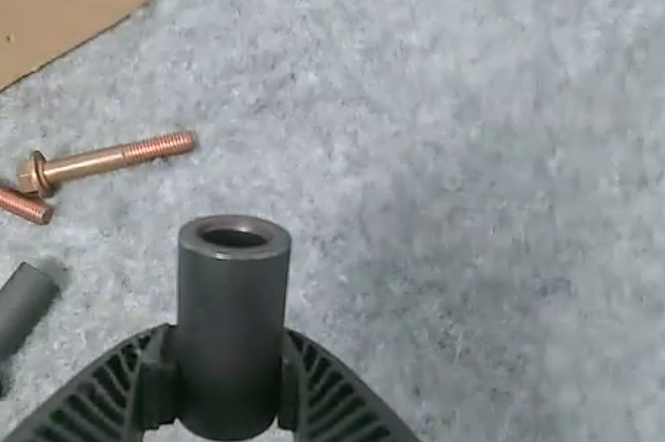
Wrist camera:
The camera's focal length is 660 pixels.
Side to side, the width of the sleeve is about 2.0 centimetres.
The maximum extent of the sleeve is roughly 4.3 centimetres.
